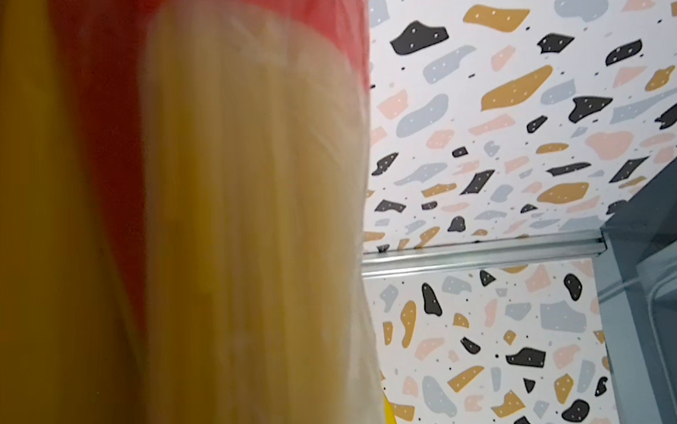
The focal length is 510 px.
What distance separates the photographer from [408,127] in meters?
0.521

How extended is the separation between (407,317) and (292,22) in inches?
28.97

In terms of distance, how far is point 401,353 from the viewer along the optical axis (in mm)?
757

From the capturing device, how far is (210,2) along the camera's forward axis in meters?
0.066

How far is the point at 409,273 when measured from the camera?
800mm

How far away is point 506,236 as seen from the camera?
806mm

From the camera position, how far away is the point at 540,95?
51.4 cm

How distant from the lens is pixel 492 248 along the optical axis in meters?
0.807

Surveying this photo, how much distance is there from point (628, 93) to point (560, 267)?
13.94 inches

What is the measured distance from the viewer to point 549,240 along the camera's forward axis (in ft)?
2.686

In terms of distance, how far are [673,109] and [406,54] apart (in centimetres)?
32.0

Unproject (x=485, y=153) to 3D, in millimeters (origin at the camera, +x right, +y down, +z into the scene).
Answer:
(155, -55, 588)

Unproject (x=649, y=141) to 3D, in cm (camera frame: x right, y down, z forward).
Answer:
(34.4, -6.8, 62.7)

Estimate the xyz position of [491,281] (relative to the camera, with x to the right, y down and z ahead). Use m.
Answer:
(0.230, 0.106, 0.811)

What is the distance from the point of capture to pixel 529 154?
0.609 m

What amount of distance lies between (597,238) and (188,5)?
86.5cm
